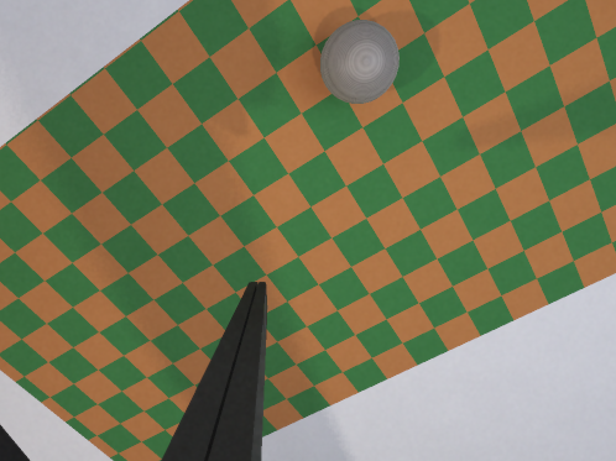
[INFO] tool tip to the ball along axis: 0.077 metres.
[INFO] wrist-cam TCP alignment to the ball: 0.041 metres right, 0.074 metres up.
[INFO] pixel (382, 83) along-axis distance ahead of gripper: 0.082 metres.
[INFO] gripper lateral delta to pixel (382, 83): 0.054 metres right.
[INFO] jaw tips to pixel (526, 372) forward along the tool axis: 0.115 metres.
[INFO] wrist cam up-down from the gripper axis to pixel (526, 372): 0.171 metres down.
